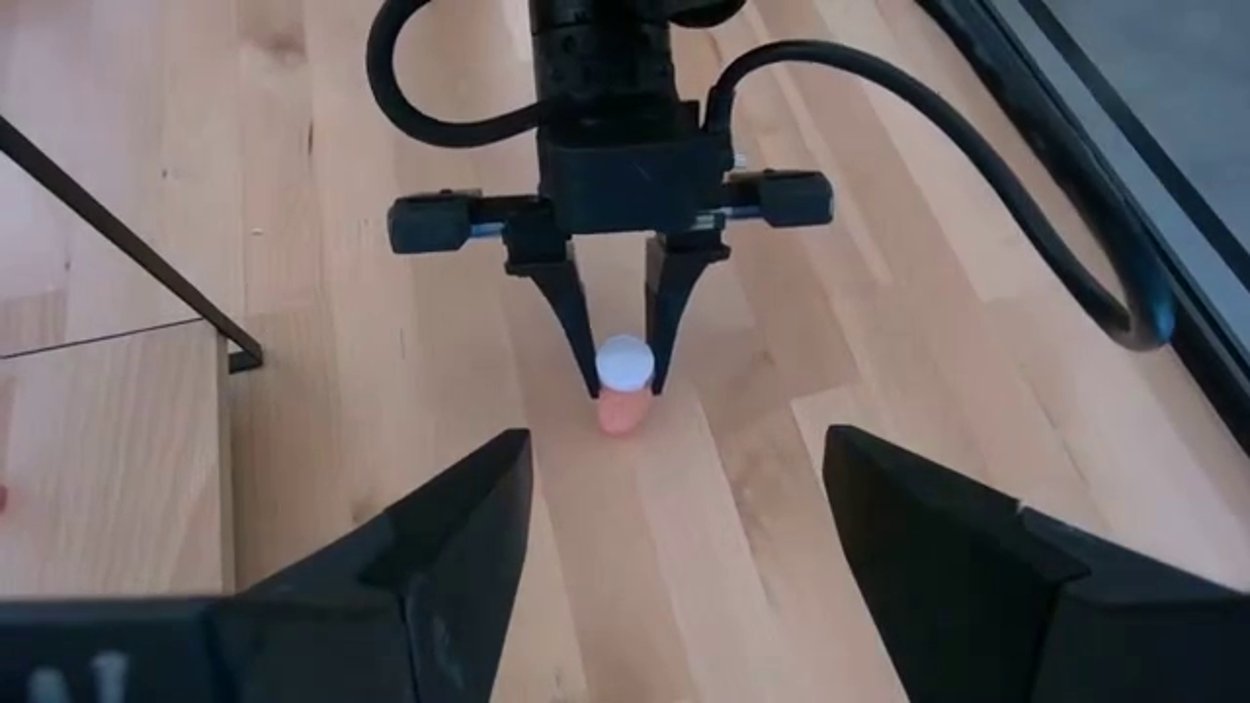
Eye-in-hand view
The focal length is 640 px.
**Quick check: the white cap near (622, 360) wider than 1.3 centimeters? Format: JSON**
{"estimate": true}

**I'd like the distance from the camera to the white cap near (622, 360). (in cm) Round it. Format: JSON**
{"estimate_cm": 29}

